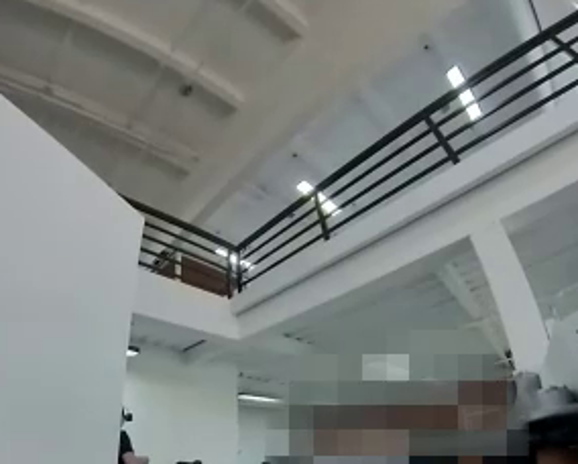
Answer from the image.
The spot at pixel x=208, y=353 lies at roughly 359 centimetres from the camera.
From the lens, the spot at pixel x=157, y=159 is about 534 centimetres away.
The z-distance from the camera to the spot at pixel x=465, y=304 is 302 centimetres.
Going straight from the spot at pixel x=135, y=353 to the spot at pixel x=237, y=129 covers 374 centimetres.
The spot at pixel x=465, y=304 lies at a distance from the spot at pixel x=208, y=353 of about 297 centimetres.
